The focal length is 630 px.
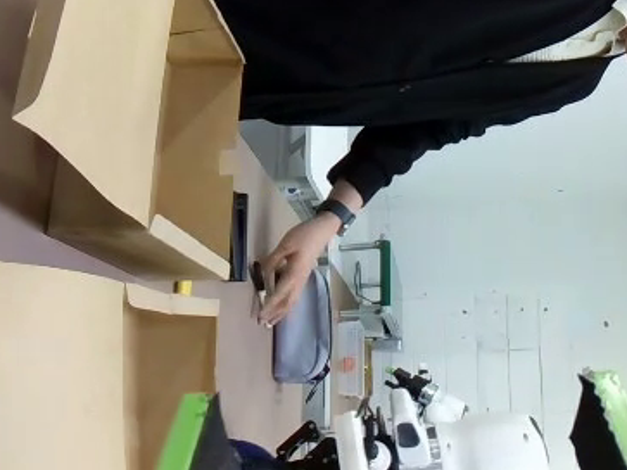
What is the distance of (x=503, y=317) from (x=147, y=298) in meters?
3.76

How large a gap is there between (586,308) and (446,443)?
3.48m

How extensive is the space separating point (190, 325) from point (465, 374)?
355.7 cm

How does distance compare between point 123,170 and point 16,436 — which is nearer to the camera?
point 16,436

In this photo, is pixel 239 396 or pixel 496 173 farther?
pixel 496 173

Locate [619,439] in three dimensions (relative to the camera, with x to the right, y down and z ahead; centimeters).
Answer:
(5.9, 4.0, 10.7)

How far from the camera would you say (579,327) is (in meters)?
3.73

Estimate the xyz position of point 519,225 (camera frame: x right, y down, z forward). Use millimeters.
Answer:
(1382, -65, 4067)

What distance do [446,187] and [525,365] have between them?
1313 millimetres

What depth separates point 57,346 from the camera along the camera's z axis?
1.044 ft

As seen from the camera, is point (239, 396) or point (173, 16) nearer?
point (173, 16)

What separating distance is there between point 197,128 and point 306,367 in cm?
60.5

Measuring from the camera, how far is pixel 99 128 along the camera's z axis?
33.0 centimetres

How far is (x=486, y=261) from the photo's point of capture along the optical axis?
405.6 centimetres

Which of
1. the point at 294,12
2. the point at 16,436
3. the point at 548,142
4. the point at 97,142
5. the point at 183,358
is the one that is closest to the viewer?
the point at 16,436

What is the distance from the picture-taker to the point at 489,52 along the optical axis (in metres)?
0.75

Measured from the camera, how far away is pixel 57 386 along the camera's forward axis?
314 mm

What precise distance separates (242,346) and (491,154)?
10.574 feet

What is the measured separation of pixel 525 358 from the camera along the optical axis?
376.8cm

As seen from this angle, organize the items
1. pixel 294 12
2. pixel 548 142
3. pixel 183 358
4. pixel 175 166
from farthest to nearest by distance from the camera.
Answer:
pixel 548 142 > pixel 294 12 > pixel 175 166 > pixel 183 358

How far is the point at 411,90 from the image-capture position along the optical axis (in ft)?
2.62

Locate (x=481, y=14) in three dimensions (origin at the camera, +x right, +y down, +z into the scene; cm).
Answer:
(19.9, -26.8, 70.7)

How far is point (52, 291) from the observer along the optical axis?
318 mm
